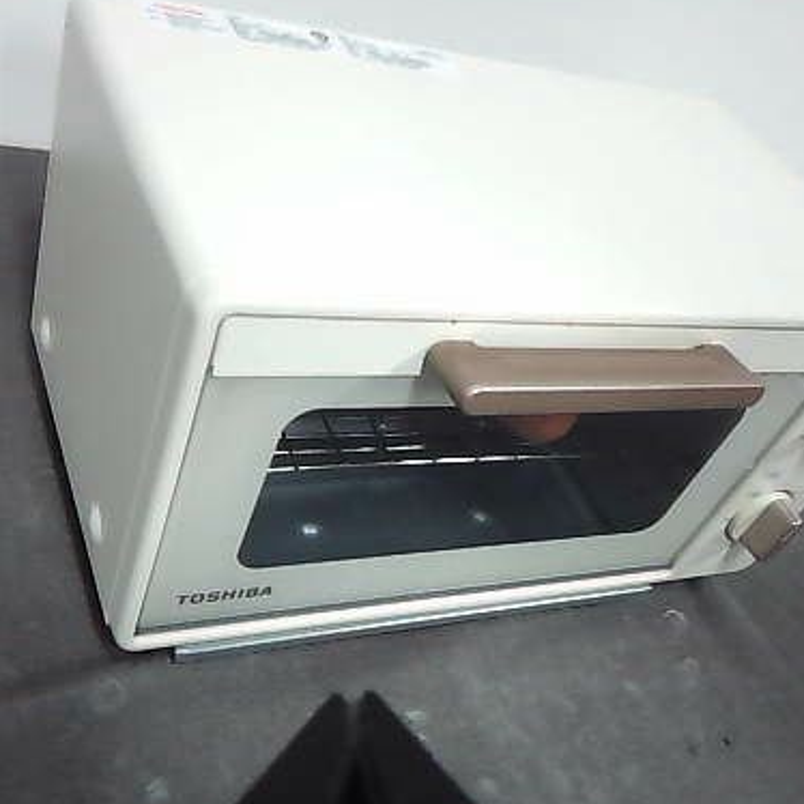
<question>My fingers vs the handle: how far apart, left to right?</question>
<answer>Seen from the wrist camera, the handle is offset from the fingertips by 3.2 in to the right.</answer>
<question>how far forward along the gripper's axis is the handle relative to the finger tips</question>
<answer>Projected onto the approach axis, the distance from the fingertips to the handle comes to 8.8 in.</answer>
